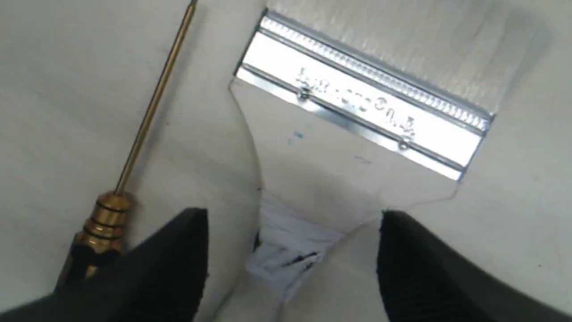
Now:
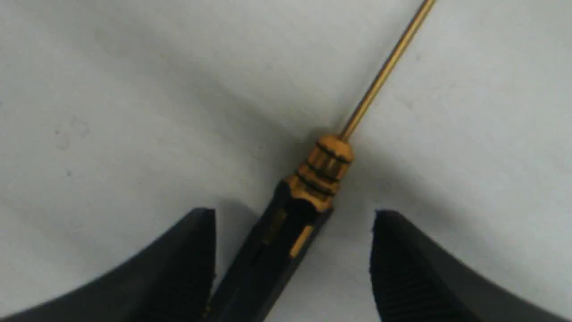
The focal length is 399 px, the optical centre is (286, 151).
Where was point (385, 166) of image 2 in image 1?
[163, 209]
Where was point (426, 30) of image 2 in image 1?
[166, 103]
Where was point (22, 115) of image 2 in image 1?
out of view
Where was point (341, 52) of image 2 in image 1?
[110, 129]
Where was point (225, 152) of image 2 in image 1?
[37, 221]
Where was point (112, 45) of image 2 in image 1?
out of view
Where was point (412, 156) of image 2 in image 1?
[181, 198]
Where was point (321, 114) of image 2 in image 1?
[105, 178]
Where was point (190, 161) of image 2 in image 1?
[11, 233]
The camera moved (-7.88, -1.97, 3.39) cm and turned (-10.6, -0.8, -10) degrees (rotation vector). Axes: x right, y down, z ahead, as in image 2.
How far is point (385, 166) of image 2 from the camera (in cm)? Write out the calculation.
Match in image 1: (163, 209)
Lens distortion: small
With the camera's turn undone = (163, 209) rotated by (10.6, 0.8, 10) degrees = (168, 114)
Parallax in x = 168 - 385 = -217 px
Pixels from centre = 168 - 286 = -118 px
Depth = (focal length · move right - pixels from centre · move ahead) / parallax = (399 · (-7.88) - (-118) · 3.39) / (-217) = (-3144.12 - (-400.02)) / (-217) = -2744.1 / (-217) = 12.6 cm
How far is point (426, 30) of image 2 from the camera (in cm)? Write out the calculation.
Match in image 1: (166, 103)
Lens distortion: small
With the camera's turn undone = (166, 103) rotated by (10.6, 0.8, 10) degrees = (184, 5)
Parallax in x = 184 - 426 = -242 px
Pixels from centre = 184 - 286 = -102 px
Depth = (focal length · move right - pixels from centre · move ahead) / parallax = (399 · (-7.88) - (-102) · 3.39) / (-242) = (-3144.12 - (-345.78)) / (-242) = -2798.34 / (-242) = 11.6 cm
